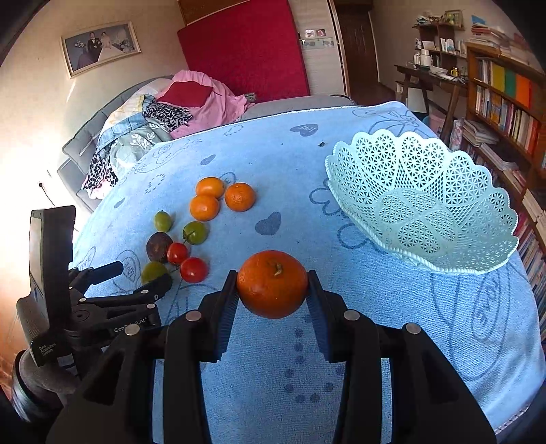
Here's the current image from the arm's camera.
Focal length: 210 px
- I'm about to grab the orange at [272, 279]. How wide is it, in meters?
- 0.037 m.
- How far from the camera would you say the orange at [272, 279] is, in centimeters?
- 9.9 cm.
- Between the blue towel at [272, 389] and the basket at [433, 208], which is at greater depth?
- The basket.
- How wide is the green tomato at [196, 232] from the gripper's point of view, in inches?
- 1.2 in.
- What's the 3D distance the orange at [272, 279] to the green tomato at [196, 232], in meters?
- 0.166 m.
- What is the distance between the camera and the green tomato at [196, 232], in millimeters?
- 239 mm.
